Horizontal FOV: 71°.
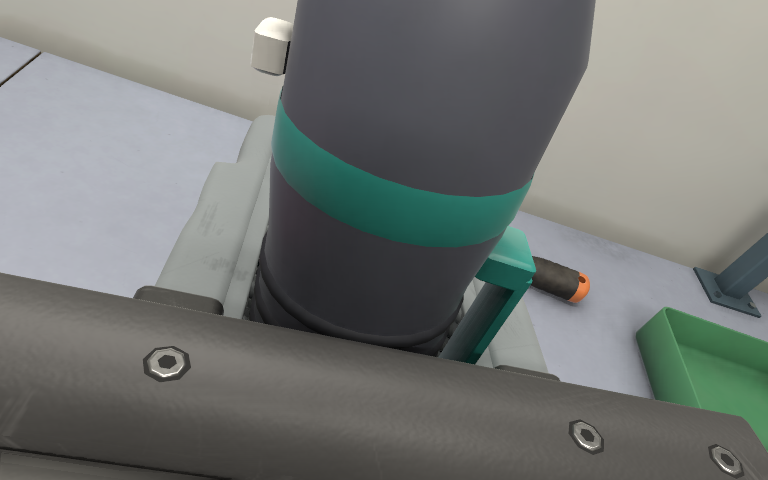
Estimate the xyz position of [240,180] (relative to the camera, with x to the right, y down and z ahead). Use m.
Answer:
(-0.030, -0.012, 0.111)

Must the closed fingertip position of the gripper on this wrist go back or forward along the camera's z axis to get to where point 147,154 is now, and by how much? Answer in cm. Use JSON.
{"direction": "forward", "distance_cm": 37.7}

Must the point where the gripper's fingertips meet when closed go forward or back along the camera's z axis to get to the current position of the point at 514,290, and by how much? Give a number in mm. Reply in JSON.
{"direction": "back", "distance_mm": 73}

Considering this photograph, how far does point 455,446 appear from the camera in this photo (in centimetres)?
6.0

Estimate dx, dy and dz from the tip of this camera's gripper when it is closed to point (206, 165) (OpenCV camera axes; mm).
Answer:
(-172, -56, 396)

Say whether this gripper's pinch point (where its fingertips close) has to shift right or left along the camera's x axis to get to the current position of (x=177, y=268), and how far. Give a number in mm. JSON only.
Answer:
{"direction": "left", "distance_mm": 25}

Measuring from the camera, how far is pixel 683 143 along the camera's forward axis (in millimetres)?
656

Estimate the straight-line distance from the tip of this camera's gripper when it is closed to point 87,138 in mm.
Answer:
463

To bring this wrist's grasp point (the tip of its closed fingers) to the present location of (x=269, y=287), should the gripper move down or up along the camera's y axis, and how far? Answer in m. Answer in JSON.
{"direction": "down", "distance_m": 0.026}

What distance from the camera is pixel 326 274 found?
2.58 inches

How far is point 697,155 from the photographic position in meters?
0.666

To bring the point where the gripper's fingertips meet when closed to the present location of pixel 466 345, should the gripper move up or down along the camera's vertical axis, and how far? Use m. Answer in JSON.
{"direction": "down", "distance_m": 0.037}

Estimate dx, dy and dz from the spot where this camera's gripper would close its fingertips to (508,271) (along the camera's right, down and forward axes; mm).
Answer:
(25, 24, -75)

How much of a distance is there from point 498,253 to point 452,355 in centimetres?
2.6

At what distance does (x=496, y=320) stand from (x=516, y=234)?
0.013m

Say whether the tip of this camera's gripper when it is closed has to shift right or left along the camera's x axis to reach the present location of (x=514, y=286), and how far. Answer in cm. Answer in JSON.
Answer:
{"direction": "right", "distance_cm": 2.7}

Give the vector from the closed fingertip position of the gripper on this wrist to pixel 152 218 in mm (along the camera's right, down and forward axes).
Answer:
(-196, 0, 323)

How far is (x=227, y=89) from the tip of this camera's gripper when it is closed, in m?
0.541

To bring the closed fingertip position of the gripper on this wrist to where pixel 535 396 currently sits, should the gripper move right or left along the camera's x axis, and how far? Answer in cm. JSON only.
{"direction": "right", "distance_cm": 2.7}
